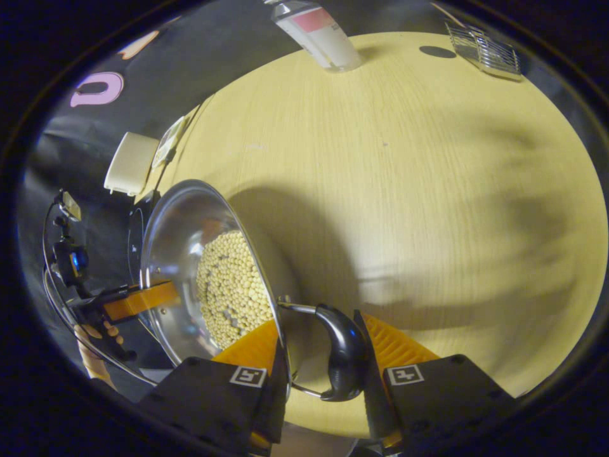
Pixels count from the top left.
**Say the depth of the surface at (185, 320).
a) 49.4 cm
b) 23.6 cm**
b

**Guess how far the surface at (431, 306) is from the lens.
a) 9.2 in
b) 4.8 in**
b

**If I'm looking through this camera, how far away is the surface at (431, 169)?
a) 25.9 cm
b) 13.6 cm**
b

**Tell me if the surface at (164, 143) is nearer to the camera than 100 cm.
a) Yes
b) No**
a

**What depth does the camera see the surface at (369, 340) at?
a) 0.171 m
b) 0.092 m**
b

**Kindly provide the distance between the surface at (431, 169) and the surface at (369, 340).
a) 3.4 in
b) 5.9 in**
b

